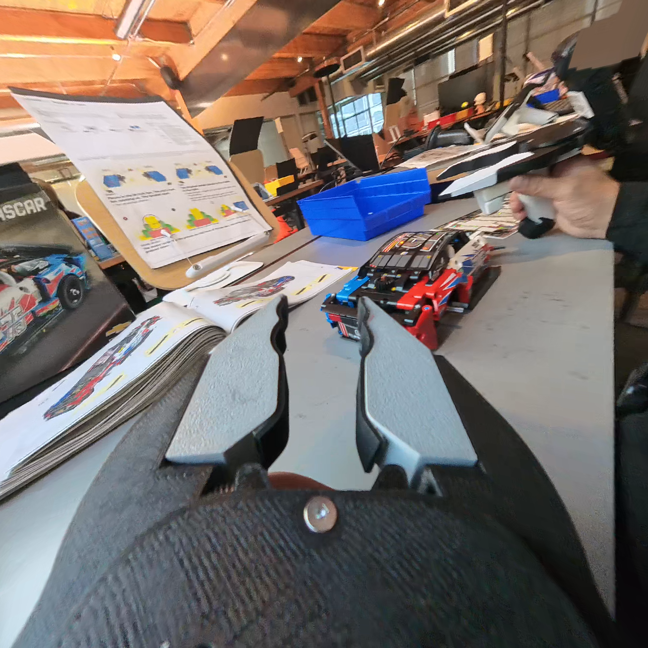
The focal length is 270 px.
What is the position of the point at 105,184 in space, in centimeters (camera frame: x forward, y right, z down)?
(47.4, -38.1, -24.4)

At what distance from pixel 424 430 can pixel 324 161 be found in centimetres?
565.9

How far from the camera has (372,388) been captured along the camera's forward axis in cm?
8.0

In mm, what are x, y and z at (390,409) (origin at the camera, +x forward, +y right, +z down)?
(74, 18, 23)

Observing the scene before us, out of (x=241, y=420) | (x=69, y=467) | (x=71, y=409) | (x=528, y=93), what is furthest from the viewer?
(x=528, y=93)

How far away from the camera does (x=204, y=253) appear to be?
0.532 metres

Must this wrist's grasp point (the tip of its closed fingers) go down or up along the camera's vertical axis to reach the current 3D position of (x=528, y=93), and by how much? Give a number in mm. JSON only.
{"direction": "up", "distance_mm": 573}

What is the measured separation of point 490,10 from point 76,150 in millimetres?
7833

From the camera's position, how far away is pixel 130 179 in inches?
19.80

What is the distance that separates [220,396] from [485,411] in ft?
0.241

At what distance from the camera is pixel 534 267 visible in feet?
1.080

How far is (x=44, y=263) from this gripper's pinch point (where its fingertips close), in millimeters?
508

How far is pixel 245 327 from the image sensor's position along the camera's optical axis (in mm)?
106

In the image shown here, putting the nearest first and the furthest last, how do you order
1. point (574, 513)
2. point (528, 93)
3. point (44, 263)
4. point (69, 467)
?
point (574, 513) < point (69, 467) < point (44, 263) < point (528, 93)

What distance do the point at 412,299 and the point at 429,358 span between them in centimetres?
16.4

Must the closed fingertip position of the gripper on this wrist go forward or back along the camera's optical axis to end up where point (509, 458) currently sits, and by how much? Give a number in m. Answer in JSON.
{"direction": "back", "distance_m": 0.090}

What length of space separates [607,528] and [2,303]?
26.21 inches

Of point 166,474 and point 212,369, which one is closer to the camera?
point 166,474

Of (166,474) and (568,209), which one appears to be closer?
(166,474)

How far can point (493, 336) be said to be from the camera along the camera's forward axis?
0.247m

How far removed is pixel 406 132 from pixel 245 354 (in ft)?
14.533

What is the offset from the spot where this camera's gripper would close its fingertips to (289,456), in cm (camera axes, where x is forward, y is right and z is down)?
(4.8, -2.5, 11.3)

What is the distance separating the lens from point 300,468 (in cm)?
19.0

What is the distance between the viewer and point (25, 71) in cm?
432.9

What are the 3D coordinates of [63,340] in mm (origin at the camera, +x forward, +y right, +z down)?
(447, -428, 27)

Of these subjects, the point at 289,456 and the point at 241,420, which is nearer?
the point at 241,420

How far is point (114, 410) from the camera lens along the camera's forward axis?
0.935ft
